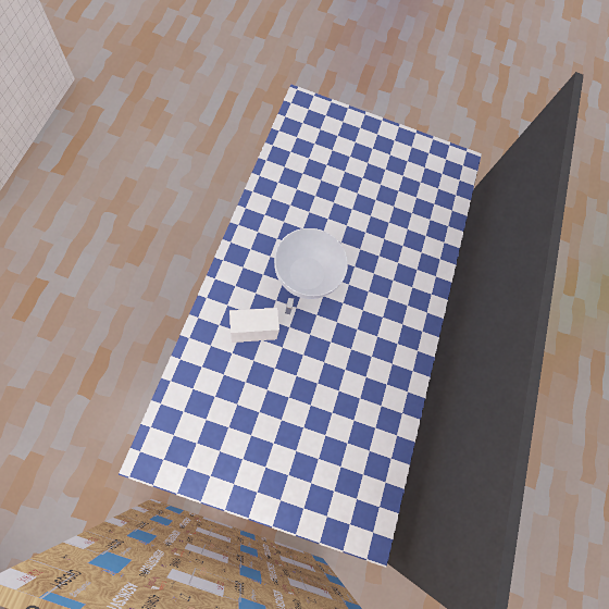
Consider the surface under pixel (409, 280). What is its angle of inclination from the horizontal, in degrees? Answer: 0°.
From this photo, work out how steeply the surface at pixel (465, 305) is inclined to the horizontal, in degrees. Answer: 90°.
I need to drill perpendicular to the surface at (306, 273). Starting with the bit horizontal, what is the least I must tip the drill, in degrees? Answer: 90°.
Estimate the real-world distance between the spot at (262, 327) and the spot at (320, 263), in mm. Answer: 263 mm.
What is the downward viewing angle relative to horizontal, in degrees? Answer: 70°.
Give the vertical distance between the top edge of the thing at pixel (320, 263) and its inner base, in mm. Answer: 76 mm.
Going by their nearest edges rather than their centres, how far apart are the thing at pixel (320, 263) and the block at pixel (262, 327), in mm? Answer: 59 mm.
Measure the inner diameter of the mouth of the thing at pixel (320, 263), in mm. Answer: 173 mm.
